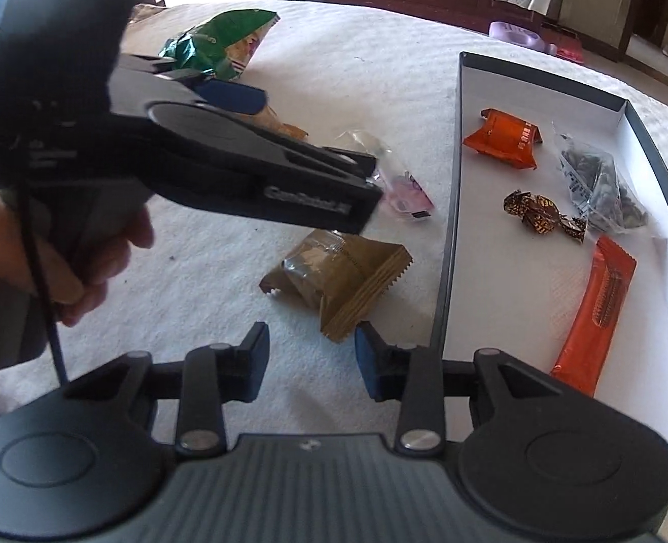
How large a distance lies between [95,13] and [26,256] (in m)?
0.082

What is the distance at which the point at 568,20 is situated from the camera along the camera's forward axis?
4.682ft

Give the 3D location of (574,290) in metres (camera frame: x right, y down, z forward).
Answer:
(0.141, 0.014, 0.188)

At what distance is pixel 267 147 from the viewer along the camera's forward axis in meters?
0.118

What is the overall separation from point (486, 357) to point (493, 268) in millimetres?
122

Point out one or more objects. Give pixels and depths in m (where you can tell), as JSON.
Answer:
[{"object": "brown candy", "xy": [538, 215], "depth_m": 0.200}, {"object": "white floor", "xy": [452, 171]}, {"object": "brown snack packet", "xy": [343, 277], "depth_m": 0.160}, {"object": "long orange bar", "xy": [601, 303], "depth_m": 0.167}, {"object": "dark clear bag", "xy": [601, 186]}, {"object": "green chip bag", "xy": [217, 42], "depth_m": 0.257}]

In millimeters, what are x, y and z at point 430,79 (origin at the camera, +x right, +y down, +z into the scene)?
(96, -183, 320)

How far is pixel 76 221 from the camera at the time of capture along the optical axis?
11.6 centimetres

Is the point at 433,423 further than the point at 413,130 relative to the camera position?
No

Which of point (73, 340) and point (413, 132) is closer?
point (73, 340)

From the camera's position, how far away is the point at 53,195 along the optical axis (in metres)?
0.098

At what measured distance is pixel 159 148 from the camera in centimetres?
9.4

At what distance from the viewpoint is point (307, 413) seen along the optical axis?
0.161 m

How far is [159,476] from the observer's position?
0.048m

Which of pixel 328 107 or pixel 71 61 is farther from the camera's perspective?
pixel 328 107

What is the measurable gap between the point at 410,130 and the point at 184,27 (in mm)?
426

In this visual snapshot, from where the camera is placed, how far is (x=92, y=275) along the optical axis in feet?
0.444

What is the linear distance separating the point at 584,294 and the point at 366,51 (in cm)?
32.8
